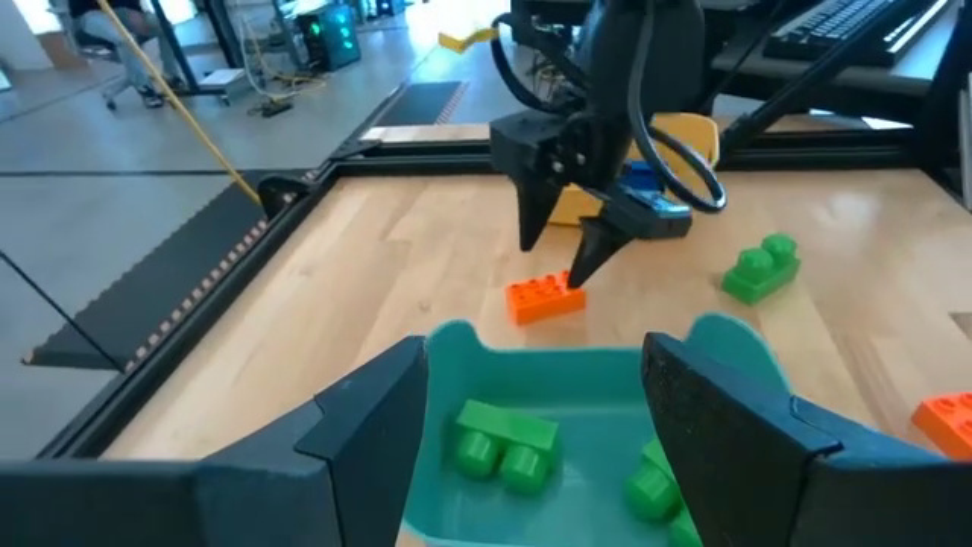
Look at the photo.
What's the z-distance of the small studded orange plastic brick at (x=541, y=298) from the camera (centimetres)? Roughly is fine. Just the number.
=> 42
I'm about to grab the small studded orange plastic brick at (x=541, y=298). How wide is it (centimetres)? Roughly is fine. Just the number.
=> 3
How long is the small studded orange plastic brick at (x=541, y=298) please (centimetres)? Roughly is fine. Just the number.
=> 6
Check the length of the green block at (x=764, y=271). I need it in centimetres. Roughly is fine. Just the number.
=> 6
closer to camera: the green block at (x=764, y=271) or the orange block at (x=943, y=415)?
=> orange block
